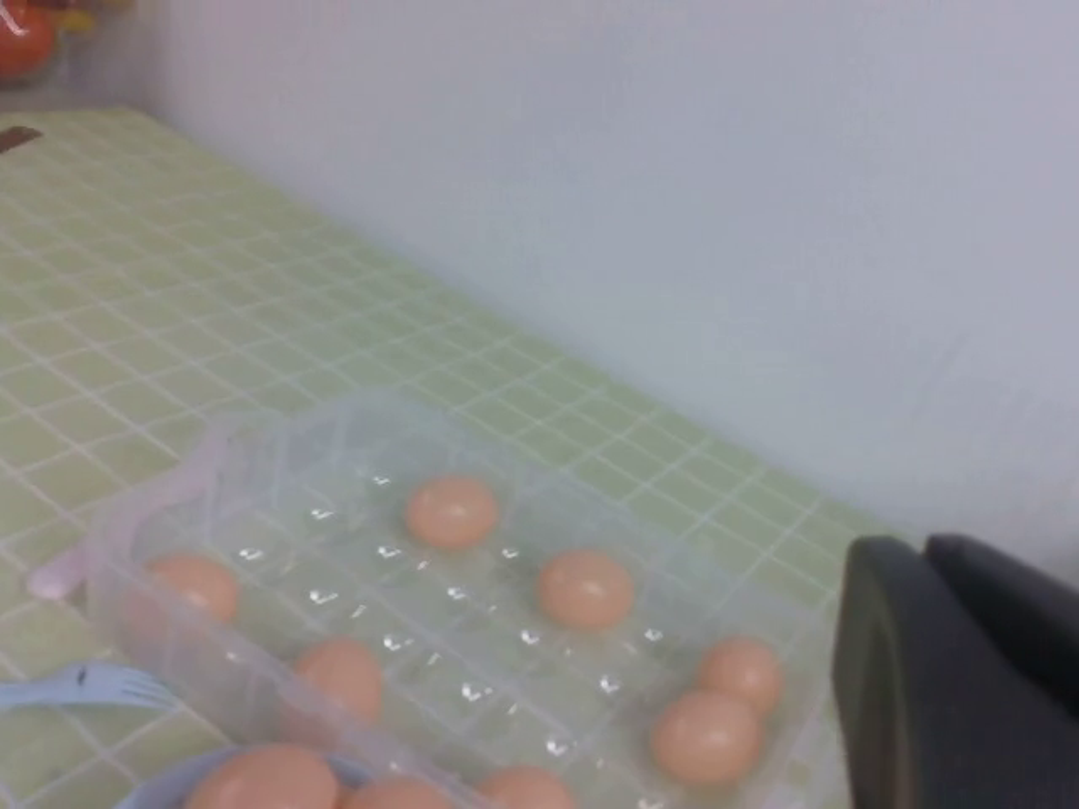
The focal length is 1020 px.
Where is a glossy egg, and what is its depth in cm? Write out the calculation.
Location: (450, 514)
Opposite edges: (407, 513), (498, 513)
Apparent size = 498 - 407 = 91 px
Physical size ≈ 5.3 cm
Distance = focal length × physical size / apparent size = 1020 × 5.3 / 91 = 59.4 cm
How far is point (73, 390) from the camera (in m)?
0.647
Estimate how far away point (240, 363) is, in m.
0.718
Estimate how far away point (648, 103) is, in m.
0.757
